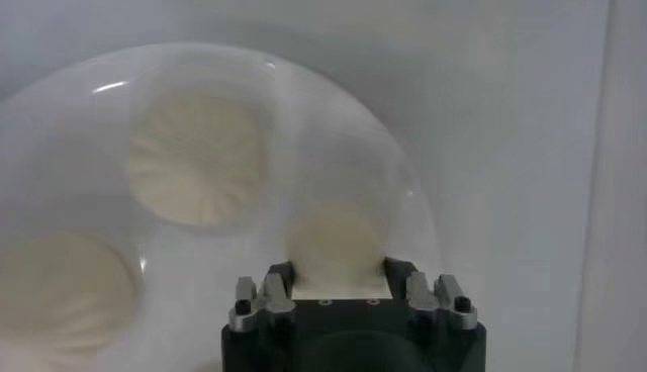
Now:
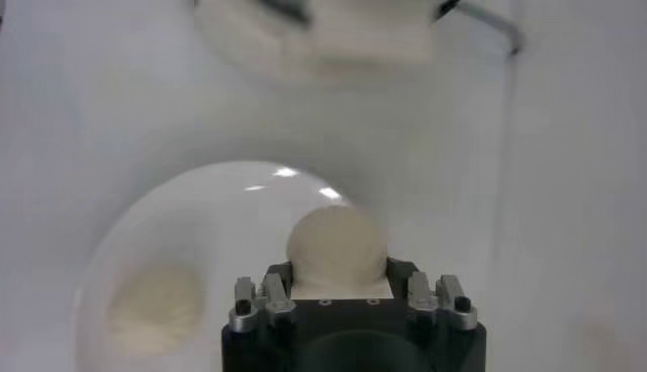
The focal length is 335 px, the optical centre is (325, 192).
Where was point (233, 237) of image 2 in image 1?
[183, 179]
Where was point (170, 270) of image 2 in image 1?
[77, 236]
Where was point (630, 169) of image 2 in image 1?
out of view
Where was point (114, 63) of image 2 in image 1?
out of view
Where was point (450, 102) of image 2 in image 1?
out of view
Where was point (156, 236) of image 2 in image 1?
[42, 177]
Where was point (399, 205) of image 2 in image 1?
[452, 131]
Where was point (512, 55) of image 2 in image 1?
out of view
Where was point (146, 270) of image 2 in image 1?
[30, 237]
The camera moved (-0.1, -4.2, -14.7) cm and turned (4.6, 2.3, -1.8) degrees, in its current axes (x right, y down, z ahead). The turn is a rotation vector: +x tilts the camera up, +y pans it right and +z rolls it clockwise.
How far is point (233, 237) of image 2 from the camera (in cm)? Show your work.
Same point in image 1: (183, 179)
Lens distortion: small
With the camera's turn undone = (183, 179) rotated by (-4.6, -2.3, 1.8) degrees = (167, 201)
Disparity in x = 167 - 233 = -66 px
Pixels from centre = 167 - 325 = -158 px
Depth = (focal length * move right - pixels from centre * move ahead) / disparity = (335 * (-0.1) - (-158) * (-14.7)) / (-66) = (-33.5 - 2322.6) / (-66) = -2356.1 / (-66) = 35.7 cm
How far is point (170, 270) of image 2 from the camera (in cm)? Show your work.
Same point in image 1: (77, 236)
Lens distortion: small
With the camera's turn undone = (77, 236) rotated by (-4.6, -2.3, 1.8) degrees = (50, 257)
Disparity in x = 50 - 170 = -120 px
Pixels from centre = 50 - 325 = -275 px
Depth = (focal length * move right - pixels from centre * move ahead) / disparity = (335 * (-0.1) - (-275) * (-14.7)) / (-120) = (-33.5 - 4042.5) / (-120) = -4076 / (-120) = 34.0 cm
